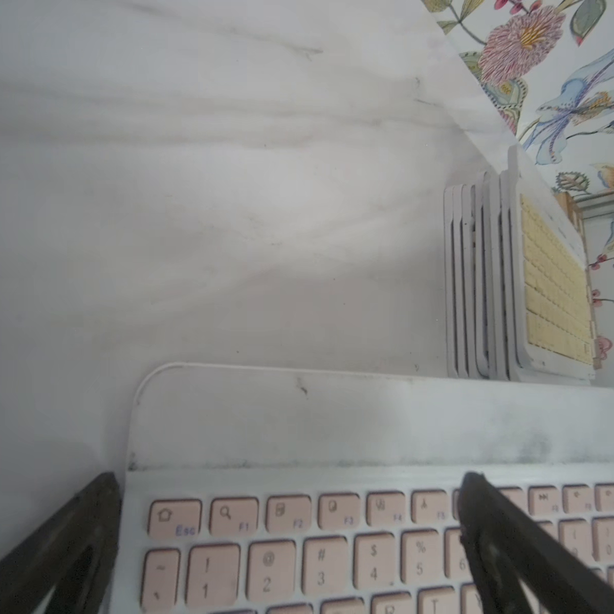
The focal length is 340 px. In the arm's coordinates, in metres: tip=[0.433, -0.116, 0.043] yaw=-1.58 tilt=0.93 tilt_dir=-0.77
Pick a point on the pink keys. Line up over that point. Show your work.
Pink keys: at (328, 566)
Where the gripper would land: (253, 477)
Gap right in the picture: about 0.026 m
Gap up in the picture: about -0.031 m
Picture right, in the arm's axes = (cos(yaw), sin(yaw)) = (cos(-1.58), sin(-1.58)) = (-0.009, -1.000)
Picture up, in the arm's axes = (-sin(yaw), cos(yaw)) = (1.000, -0.009)
Move = gap right * picture right + gap up * picture up = 0.026 * (-0.009, -1.000) + (-0.031) * (1.000, -0.009) = (-0.031, -0.026) m
New position = tip + move = (0.433, -0.116) + (-0.031, -0.026) = (0.402, -0.142) m
Length of the move = sqrt((-0.031)^2 + (-0.026)^2) = 0.040 m
Lined up already (within 0.02 m)? 0.040 >= 0.02, so no
